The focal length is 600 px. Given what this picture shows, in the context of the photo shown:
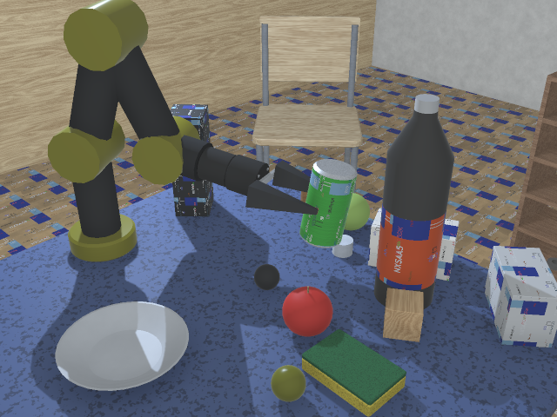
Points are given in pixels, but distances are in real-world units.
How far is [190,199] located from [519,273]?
22.64 inches

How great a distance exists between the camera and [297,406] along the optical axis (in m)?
0.728

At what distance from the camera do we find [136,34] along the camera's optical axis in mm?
846

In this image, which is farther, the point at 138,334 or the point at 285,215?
the point at 285,215

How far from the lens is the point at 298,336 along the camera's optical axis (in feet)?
2.745

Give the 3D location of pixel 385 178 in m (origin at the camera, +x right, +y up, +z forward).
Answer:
(0.146, 0.041, 0.819)

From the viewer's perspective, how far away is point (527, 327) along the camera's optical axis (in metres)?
0.803

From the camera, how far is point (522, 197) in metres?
2.310

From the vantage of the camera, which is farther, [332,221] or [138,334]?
[332,221]

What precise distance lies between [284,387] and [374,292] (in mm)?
261

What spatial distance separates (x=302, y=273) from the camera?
968 mm

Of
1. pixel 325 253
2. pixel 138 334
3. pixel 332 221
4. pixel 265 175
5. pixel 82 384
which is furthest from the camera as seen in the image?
pixel 325 253

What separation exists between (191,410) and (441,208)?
412 mm

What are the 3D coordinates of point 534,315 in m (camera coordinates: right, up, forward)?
(0.336, -0.141, 0.793)

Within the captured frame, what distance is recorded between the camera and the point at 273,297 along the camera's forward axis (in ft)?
2.995

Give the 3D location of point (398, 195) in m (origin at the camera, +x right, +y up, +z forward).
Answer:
(0.159, 0.017, 0.801)

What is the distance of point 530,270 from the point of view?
0.829 metres

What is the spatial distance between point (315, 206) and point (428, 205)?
16.9 centimetres

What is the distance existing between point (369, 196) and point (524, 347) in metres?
2.136

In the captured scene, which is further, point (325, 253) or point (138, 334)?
point (325, 253)

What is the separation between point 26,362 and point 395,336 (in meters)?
0.493

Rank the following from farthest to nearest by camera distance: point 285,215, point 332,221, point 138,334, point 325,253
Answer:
1. point 285,215
2. point 325,253
3. point 332,221
4. point 138,334

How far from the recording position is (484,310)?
886mm
